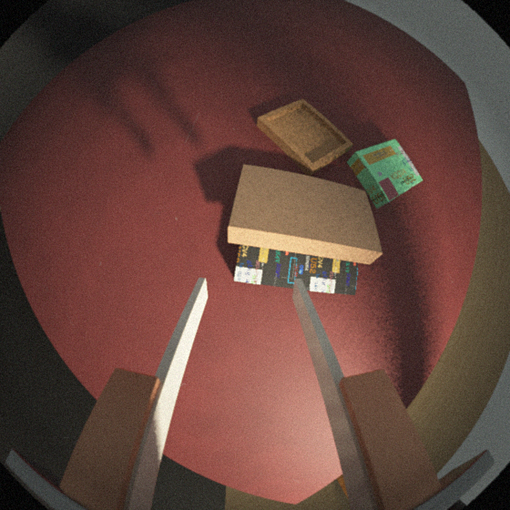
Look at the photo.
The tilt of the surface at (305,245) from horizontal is 69°.
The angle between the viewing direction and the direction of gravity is 8°.
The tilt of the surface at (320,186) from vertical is 69°.
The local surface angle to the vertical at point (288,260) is 90°.
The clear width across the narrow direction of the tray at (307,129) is 0.06 m.
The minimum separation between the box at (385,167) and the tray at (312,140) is 0.01 m.
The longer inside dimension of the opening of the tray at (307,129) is 0.07 m.
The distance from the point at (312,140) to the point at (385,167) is 0.09 m.
